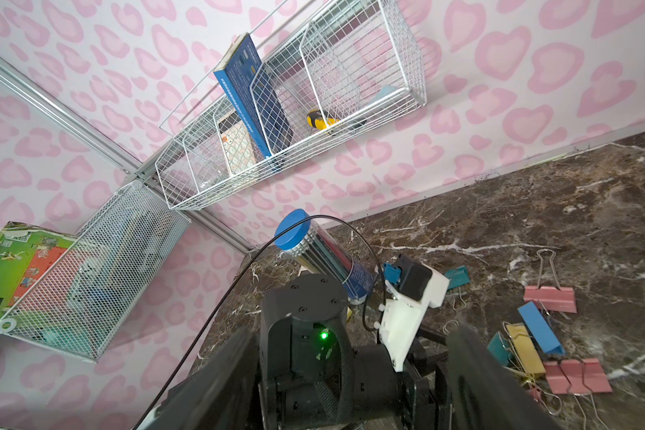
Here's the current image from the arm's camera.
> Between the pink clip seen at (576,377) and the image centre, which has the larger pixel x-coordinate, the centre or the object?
the object
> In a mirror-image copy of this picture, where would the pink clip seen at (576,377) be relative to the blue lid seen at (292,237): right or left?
left
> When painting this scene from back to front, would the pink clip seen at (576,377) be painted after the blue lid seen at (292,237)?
yes
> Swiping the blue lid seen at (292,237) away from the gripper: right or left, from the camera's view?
left
